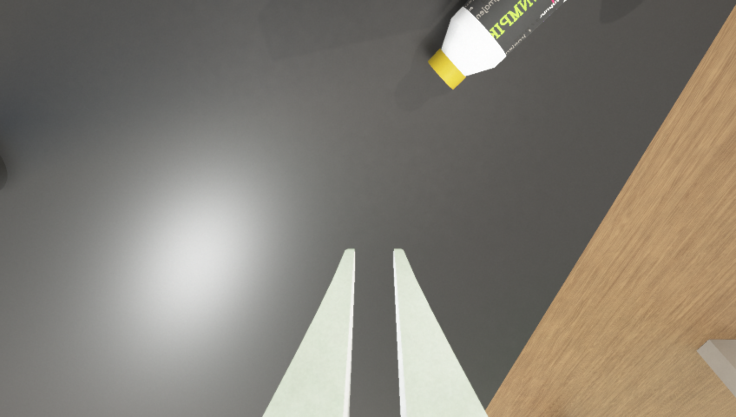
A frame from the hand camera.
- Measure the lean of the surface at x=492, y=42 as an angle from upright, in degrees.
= 89
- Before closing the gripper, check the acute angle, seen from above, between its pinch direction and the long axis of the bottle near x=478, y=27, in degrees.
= 46
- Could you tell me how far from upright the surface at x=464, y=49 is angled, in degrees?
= 52
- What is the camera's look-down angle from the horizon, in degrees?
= 52
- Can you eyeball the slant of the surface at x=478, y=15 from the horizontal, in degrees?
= 49
